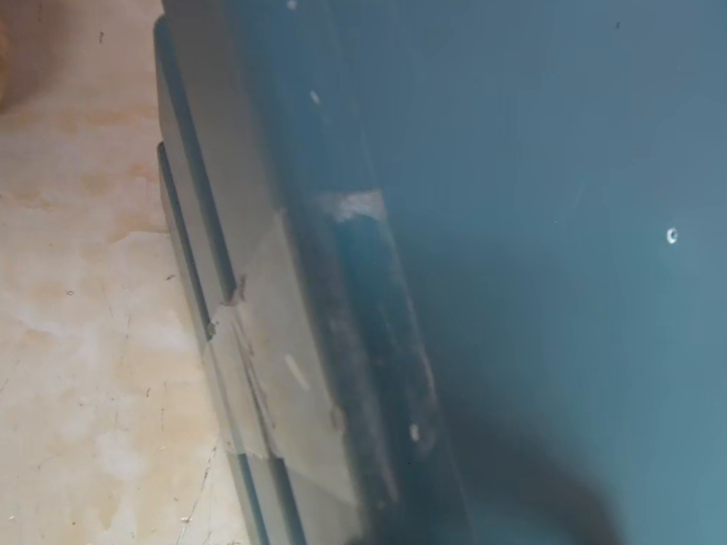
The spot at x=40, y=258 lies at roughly 26.6 centimetres from the camera.
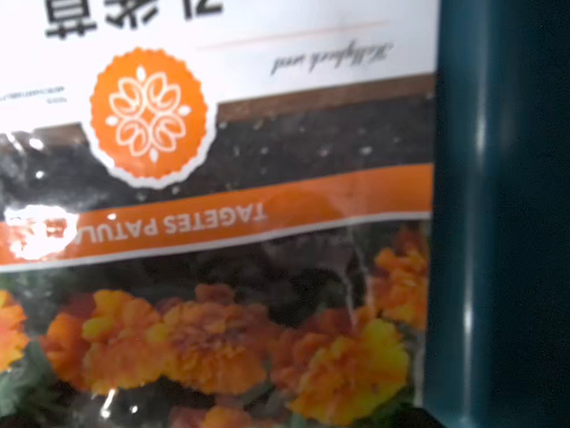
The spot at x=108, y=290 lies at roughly 8.0 centimetres from the camera.
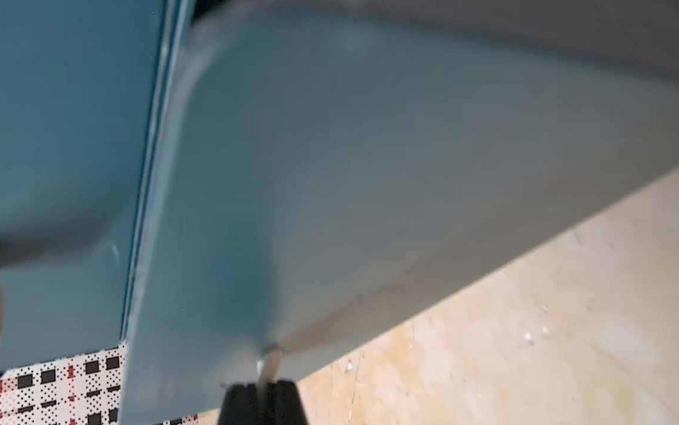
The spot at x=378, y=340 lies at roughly 26.4 centimetres from the camera.
